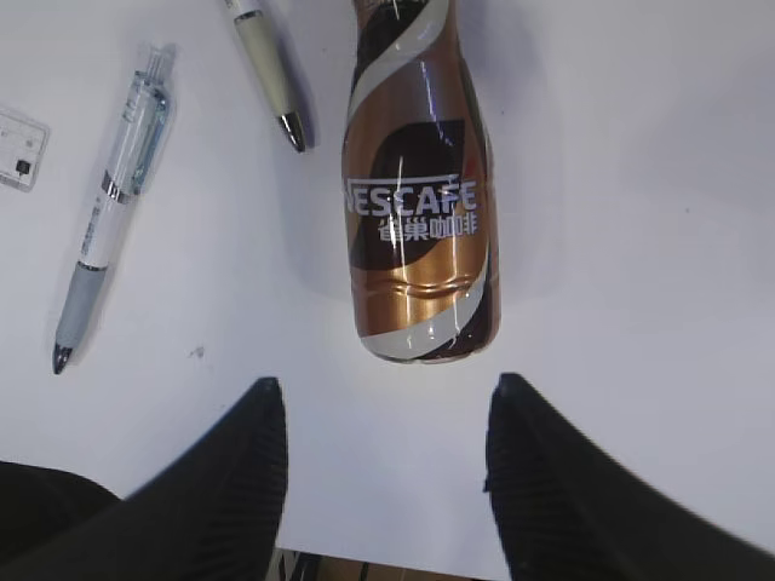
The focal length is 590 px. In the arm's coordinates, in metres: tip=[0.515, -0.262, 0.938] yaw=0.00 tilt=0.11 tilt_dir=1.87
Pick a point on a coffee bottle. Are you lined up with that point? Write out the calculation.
Coffee bottle: at (418, 194)
Spot straight below the gripper: (387, 257)
Gap right in the picture ≈ 0.011 m
Gap up in the picture ≈ 0.022 m
Picture right, in the arm's axes = (cos(yaw), sin(yaw)) = (cos(0.00), sin(0.00)) = (1.000, 0.000)
Picture up, in the arm's axes = (-sin(yaw), cos(yaw)) = (0.000, 1.000)
Move = gap right * picture right + gap up * picture up = 0.011 * (1.000, 0.000) + 0.022 * (0.000, 1.000) = (0.011, 0.022) m
New position = tip + move = (0.515, -0.262) + (0.011, 0.022) = (0.526, -0.240) m
Distance to move = sqrt(0.011^2 + 0.022^2) = 0.025 m
Lined up (within 0.02 m)? 0.025 >= 0.02, so no
